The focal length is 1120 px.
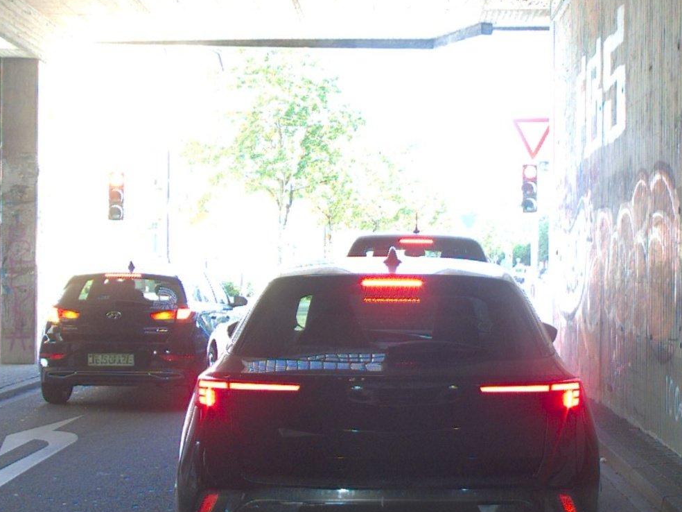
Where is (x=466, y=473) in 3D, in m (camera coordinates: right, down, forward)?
(0.48, 0.80, 4.28)

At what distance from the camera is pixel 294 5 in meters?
15.3

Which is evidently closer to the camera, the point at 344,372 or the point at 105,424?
the point at 344,372

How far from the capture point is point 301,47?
1771cm

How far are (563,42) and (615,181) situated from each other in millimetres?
4150

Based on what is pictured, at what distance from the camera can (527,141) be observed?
19.5 metres

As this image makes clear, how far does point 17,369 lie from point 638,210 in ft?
28.6

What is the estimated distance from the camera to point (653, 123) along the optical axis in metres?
9.52

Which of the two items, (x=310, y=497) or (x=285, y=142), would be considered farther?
(x=285, y=142)

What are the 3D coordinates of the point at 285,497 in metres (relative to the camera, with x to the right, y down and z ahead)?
(-0.22, 0.90, 4.42)

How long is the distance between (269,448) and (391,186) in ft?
240

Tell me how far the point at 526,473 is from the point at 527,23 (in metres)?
12.9

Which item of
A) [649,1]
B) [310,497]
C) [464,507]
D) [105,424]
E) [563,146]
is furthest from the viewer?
[563,146]

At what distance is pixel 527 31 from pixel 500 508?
13.3m

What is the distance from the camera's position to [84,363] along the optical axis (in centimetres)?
1168

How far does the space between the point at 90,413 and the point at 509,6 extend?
7.77 m

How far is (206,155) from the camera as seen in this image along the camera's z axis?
2553 inches

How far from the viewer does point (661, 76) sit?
364 inches

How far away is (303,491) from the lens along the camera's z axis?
167 inches

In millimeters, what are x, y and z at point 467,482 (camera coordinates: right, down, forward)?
(486, 827, 4263)

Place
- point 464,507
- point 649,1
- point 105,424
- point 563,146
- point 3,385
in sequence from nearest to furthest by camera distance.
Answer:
point 464,507 → point 649,1 → point 105,424 → point 3,385 → point 563,146

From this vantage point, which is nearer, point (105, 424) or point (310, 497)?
point (310, 497)

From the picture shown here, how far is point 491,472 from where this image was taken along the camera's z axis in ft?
13.9
